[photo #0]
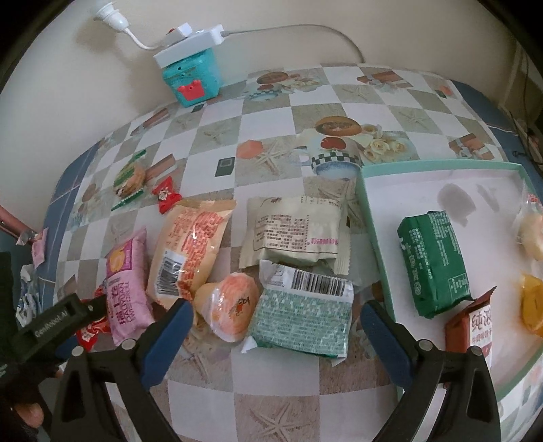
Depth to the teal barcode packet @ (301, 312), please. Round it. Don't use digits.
Twelve centimetres.
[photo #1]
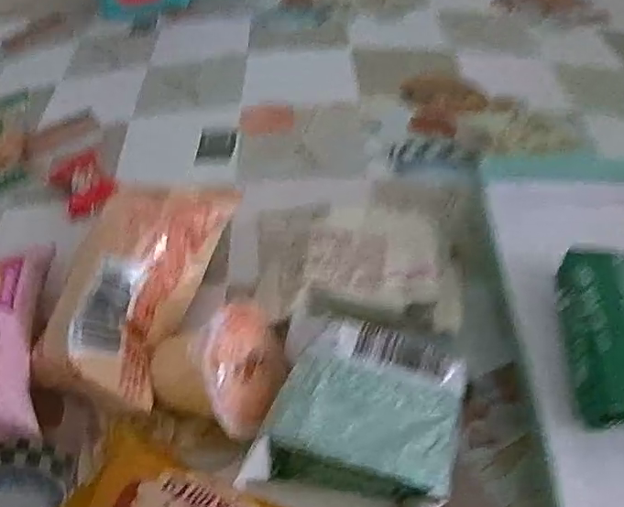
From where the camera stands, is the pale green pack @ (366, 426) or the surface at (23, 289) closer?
The pale green pack @ (366, 426).
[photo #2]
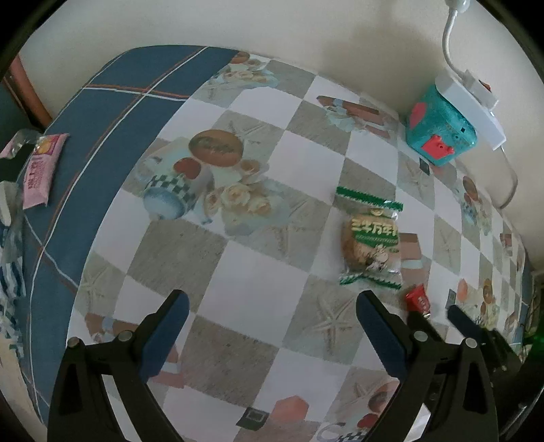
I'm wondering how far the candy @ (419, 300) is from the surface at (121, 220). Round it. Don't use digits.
Twenty-eight centimetres.
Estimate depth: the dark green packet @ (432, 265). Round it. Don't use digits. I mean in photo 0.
Eleven centimetres.
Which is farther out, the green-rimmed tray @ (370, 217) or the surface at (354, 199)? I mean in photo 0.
The surface at (354, 199).
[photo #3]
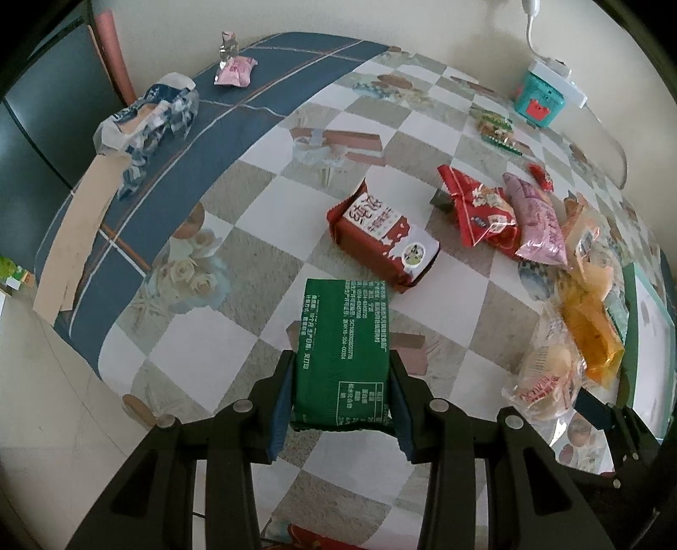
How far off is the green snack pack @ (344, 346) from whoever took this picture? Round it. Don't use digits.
Eleven centimetres.
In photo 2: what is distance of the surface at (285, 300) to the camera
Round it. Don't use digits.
Fifteen centimetres.
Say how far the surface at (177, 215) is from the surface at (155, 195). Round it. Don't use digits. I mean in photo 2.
Three centimetres.
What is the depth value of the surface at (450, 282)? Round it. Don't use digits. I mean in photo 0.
Ten centimetres.
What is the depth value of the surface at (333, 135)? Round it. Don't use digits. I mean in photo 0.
Twenty centimetres.
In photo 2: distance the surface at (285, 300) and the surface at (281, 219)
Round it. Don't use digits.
Six centimetres.
